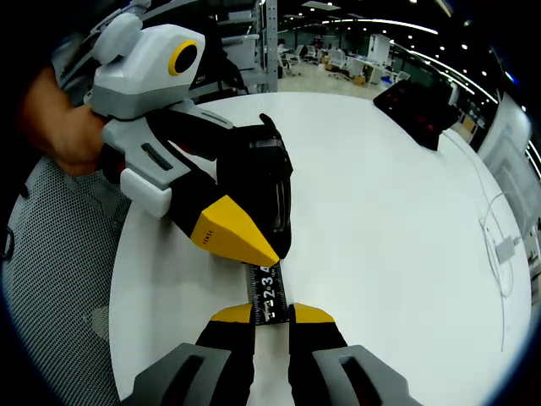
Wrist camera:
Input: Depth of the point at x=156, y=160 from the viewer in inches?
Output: 3.9 inches.
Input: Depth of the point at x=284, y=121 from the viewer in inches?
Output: 11.1 inches.
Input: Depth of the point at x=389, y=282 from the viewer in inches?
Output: 5.3 inches.
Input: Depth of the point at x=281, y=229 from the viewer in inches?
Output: 5.0 inches.
